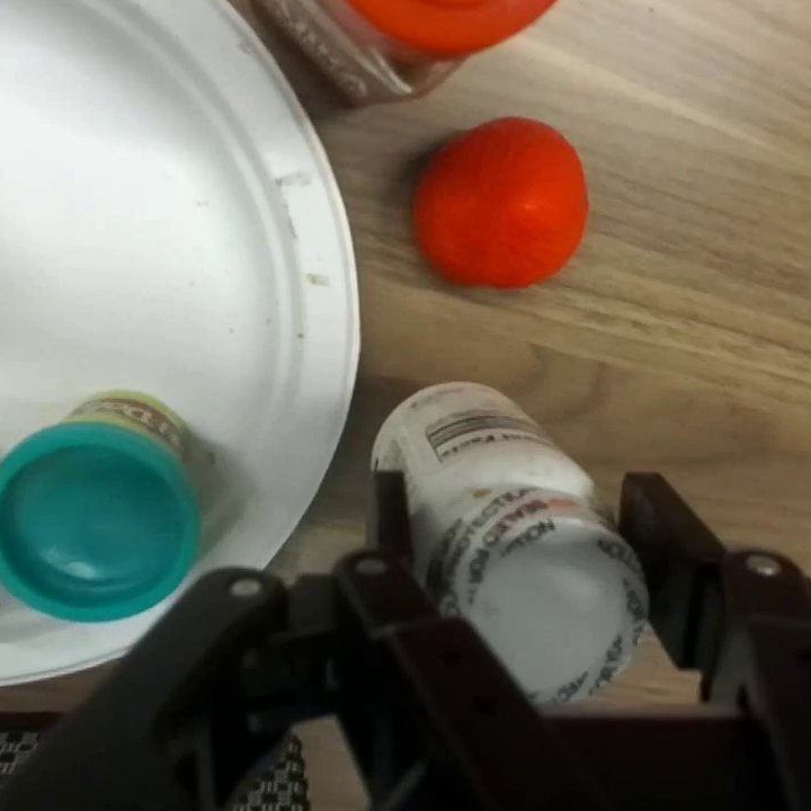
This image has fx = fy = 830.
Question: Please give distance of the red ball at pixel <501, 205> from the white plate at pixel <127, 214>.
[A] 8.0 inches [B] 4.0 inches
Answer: B

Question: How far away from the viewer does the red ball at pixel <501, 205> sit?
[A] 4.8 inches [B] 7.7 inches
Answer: B

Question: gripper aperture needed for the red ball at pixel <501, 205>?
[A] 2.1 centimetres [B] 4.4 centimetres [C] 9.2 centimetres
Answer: B

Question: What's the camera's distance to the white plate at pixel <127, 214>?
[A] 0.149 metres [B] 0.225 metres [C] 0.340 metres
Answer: B

